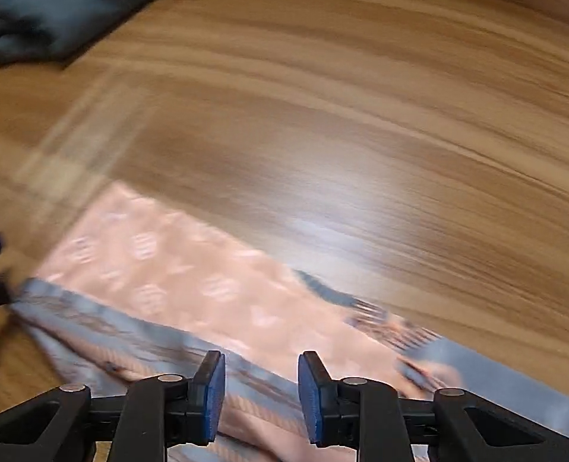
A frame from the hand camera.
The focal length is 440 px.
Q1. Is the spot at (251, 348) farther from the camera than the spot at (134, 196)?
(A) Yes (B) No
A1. B

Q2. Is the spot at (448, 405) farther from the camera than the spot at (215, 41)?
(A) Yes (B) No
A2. B

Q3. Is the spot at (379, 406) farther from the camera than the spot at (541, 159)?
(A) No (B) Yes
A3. A

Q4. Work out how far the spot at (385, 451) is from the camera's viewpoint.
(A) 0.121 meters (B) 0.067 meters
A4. B

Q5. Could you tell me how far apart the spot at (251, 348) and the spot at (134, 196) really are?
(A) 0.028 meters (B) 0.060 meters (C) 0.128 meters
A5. C

